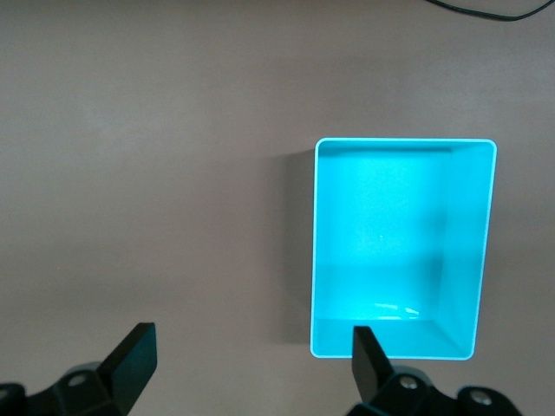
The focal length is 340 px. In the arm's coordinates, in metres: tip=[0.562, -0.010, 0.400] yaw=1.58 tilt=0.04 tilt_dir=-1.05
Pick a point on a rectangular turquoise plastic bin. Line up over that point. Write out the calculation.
Rectangular turquoise plastic bin: pixel (401, 204)
Spot straight below the gripper: (280, 211)
Gap right in the picture ≈ 0.200 m
Gap up in the picture ≈ 0.012 m
Picture right, in the arm's axes = (cos(yaw), sin(yaw)) = (cos(1.58), sin(1.58)) = (-0.009, 1.000)
Picture up, in the arm's axes = (-sin(yaw), cos(yaw)) = (-1.000, -0.009)
Move = gap right × picture right + gap up × picture up = 0.200 × (-0.009, 1.000) + 0.012 × (-1.000, -0.009) = (-0.014, 0.200) m
New position = tip + move = (0.562, -0.010) + (-0.014, 0.200) = (0.548, 0.190) m
Distance to move = √((-0.014)² + 0.200²) = 0.200 m
Lined up already (within 0.02 m)? 0.200 ≥ 0.02, so no
